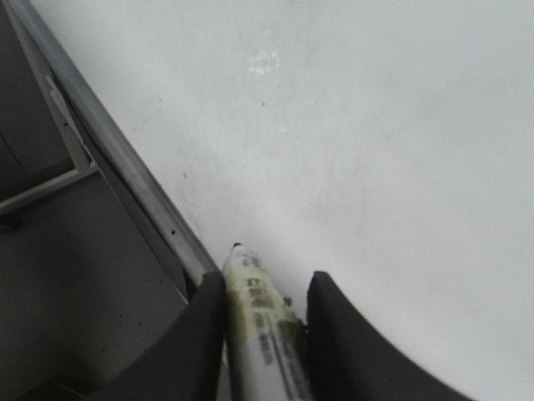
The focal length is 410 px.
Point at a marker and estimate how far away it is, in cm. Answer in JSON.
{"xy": [264, 330], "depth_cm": 8.9}
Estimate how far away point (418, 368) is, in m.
0.067
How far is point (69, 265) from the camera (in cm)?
117.3
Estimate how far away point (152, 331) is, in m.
1.073
